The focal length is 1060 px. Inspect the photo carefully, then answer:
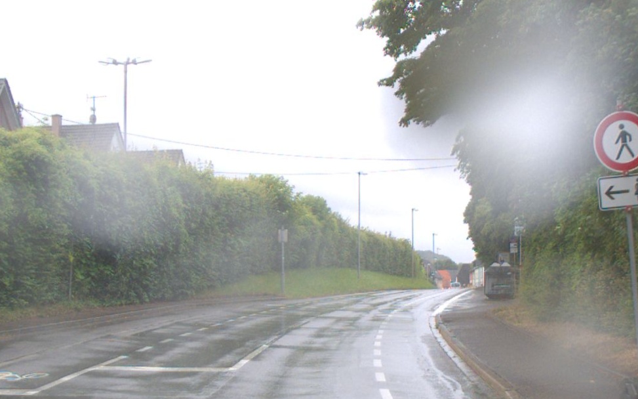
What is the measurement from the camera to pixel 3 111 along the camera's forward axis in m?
62.9

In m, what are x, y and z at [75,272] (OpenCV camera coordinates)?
(-6.96, 2.00, 30.22)

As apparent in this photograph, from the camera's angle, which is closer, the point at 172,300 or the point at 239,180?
the point at 172,300

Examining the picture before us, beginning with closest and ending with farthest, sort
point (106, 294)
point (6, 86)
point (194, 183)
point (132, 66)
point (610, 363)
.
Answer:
point (610, 363) < point (106, 294) < point (132, 66) < point (194, 183) < point (6, 86)

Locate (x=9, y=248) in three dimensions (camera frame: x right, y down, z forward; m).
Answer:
(-7.33, 1.11, 25.14)

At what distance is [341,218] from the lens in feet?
255

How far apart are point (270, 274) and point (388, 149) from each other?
4389 cm

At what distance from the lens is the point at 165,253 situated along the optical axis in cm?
3783

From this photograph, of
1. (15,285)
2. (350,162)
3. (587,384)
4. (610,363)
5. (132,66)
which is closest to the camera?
(350,162)

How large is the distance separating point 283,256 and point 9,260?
2634 cm

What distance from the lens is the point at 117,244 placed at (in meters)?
31.8

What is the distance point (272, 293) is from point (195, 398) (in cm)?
3796

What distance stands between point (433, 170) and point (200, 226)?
31207 mm

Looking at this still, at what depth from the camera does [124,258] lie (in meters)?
33.2

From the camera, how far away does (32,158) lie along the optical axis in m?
25.9

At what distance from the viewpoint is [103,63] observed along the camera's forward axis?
37.8 metres

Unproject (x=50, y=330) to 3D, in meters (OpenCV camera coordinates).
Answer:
(-6.30, 2.92, 24.77)

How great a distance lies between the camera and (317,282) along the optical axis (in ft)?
200

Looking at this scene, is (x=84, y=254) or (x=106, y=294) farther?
(x=106, y=294)

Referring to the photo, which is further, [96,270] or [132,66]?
[132,66]

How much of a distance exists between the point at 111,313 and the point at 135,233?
10.6 ft

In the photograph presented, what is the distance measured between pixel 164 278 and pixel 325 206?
3106 centimetres

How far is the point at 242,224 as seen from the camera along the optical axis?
4745 cm
